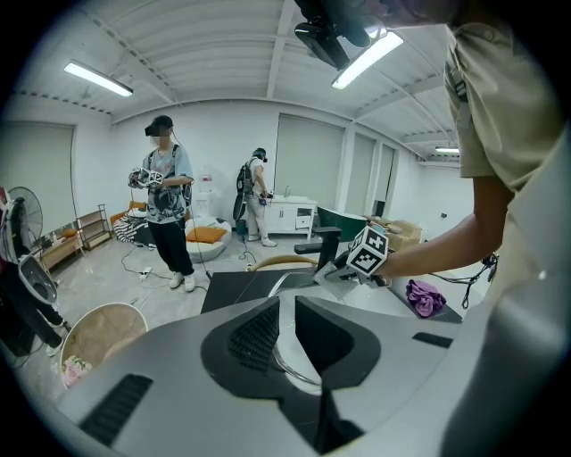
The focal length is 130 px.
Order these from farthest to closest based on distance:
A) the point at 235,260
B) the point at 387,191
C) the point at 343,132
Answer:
1. the point at 387,191
2. the point at 343,132
3. the point at 235,260

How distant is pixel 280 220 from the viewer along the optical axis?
2.506 m

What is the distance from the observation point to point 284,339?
0.265 m

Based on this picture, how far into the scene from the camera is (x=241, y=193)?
2.079m

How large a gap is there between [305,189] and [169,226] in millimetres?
2663

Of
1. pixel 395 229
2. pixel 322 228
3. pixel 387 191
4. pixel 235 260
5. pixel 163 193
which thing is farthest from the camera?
pixel 387 191

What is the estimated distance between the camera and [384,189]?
331.5 centimetres

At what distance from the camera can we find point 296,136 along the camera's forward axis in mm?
2546

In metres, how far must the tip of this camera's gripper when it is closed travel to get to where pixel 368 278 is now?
0.278

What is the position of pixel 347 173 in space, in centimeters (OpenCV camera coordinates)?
(149.9, -134.3, 289.8)

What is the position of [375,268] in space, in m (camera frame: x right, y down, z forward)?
(0.205, 0.087, 0.265)

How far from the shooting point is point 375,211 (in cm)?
365.8

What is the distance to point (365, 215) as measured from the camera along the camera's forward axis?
330.4 centimetres

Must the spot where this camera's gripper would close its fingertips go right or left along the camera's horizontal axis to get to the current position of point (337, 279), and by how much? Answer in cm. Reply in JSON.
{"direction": "right", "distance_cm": 15.4}

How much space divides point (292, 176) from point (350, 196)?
1592 mm

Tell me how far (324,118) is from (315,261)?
3.194m

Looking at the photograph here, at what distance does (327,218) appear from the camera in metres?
2.710

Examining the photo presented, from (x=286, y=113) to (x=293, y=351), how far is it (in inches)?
133.10

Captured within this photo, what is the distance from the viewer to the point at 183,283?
4.193 feet

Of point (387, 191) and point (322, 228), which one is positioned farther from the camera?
point (387, 191)

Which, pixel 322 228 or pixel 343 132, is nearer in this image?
pixel 322 228

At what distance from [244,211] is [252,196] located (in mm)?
266

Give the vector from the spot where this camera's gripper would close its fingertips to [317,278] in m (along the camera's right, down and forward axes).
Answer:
(0.097, 0.105, 0.302)

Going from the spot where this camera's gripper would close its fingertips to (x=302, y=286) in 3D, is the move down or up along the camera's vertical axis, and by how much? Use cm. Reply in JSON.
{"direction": "down", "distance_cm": 14.0}

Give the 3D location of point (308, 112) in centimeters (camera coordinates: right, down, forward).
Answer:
(50.4, -250.0, 231.3)

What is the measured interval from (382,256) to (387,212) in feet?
14.242

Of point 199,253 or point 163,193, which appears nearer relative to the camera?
point 163,193
